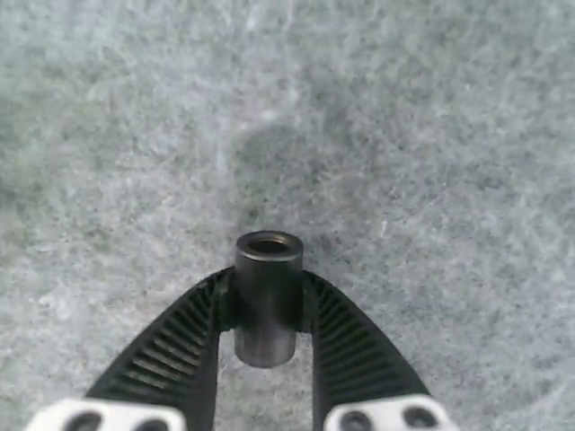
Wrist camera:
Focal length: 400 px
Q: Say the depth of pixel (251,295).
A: approximately 10.8 centimetres
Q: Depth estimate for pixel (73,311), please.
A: approximately 13.1 centimetres
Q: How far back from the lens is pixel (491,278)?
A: approximately 13.1 centimetres
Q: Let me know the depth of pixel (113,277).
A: approximately 12.9 centimetres
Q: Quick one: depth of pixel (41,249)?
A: approximately 12.6 centimetres
